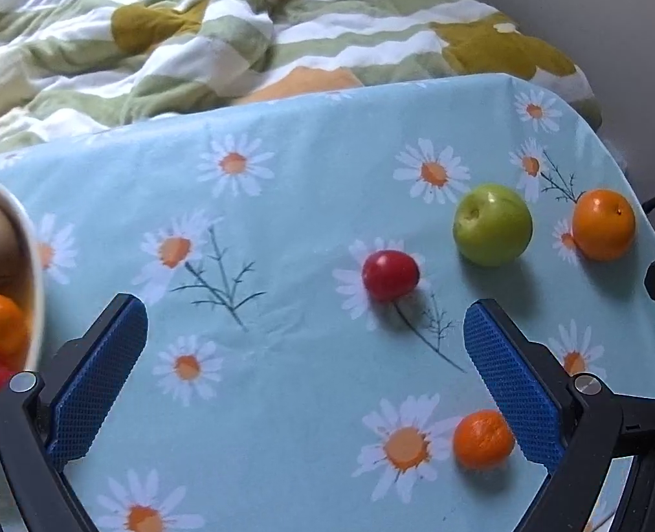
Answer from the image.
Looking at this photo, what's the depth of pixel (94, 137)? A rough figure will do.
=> 26 cm.
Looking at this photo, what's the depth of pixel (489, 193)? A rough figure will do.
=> 23 cm.
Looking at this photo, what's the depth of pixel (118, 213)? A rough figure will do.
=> 24 cm.
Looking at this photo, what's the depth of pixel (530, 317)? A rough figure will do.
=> 25 cm.
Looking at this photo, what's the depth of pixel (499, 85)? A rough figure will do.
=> 34 cm.
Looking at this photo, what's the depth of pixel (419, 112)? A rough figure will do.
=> 31 cm.
